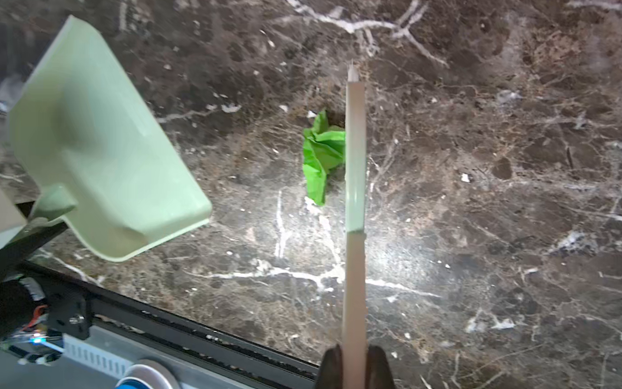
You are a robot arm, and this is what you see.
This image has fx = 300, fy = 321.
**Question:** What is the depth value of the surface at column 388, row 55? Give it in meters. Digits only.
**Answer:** 0.251

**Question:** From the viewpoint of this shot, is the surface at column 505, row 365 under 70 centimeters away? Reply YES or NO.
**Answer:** YES

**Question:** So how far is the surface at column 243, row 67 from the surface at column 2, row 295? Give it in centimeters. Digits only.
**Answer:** 42.8

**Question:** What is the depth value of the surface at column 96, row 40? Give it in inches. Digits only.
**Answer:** 7.9

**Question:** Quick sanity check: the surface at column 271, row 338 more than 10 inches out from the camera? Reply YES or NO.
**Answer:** YES

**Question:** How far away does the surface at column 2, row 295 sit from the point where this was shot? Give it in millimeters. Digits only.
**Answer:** 448

